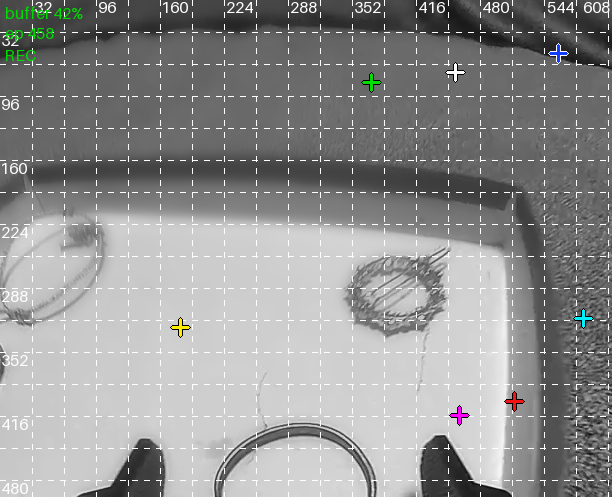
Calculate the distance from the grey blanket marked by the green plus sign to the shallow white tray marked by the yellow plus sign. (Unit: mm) Around 298 mm
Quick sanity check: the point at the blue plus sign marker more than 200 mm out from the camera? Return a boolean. True
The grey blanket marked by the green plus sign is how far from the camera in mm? Around 400 mm
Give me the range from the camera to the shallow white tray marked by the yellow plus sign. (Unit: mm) Around 191 mm
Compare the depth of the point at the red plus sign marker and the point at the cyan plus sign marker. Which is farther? The point at the cyan plus sign marker
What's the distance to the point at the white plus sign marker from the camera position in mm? Around 421 mm
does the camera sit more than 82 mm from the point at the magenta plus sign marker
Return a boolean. True
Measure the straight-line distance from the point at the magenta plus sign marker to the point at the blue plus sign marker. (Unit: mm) Around 527 mm
